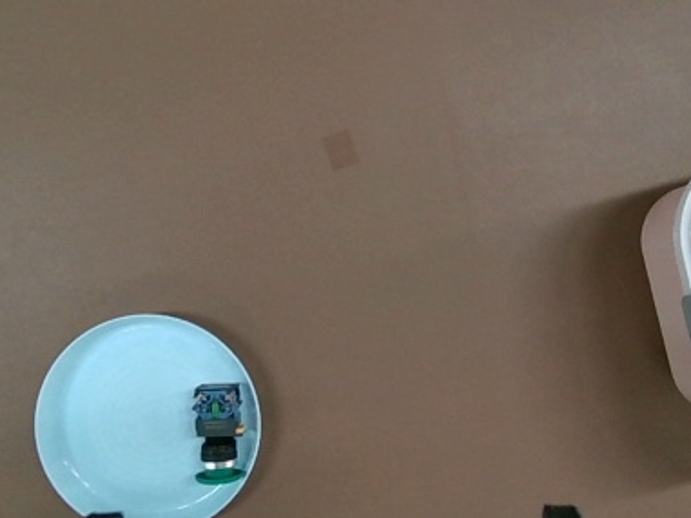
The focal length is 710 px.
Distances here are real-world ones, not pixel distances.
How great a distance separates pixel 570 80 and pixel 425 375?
28.2 centimetres

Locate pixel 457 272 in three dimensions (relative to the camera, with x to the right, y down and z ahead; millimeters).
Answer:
(96, 12, 596)

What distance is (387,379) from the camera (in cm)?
59.9

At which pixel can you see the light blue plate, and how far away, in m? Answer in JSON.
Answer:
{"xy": [107, 421], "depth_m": 0.603}

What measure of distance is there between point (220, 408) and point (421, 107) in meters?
0.301

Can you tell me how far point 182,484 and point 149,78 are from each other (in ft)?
1.129

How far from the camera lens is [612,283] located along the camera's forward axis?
1.946 feet

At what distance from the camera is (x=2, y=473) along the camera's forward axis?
609mm

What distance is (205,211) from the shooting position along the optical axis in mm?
601

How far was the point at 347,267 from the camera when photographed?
23.57 inches

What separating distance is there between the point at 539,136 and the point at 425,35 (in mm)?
130

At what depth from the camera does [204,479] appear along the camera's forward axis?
578 millimetres

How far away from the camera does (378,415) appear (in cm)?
60.0

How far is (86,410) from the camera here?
1.977 feet

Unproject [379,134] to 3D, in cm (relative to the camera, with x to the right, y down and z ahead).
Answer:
(3.0, -10.5, 59.6)
